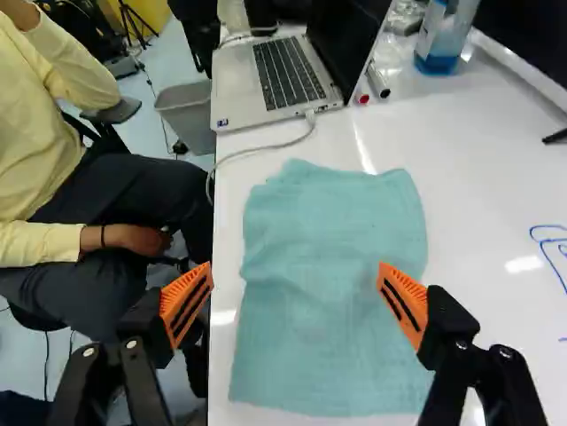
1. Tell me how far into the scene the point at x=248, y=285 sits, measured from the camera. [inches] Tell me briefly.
Estimated at 7.8 inches.
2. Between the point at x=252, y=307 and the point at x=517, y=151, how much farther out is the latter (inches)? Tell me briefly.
Something like 3.1 inches.
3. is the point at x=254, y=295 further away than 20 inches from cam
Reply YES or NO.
NO
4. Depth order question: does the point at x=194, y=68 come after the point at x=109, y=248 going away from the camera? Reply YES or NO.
YES
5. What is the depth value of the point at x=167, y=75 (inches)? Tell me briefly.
Maybe 86.4 inches.
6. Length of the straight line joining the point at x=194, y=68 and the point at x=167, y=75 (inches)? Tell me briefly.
Approximately 11.4 inches.
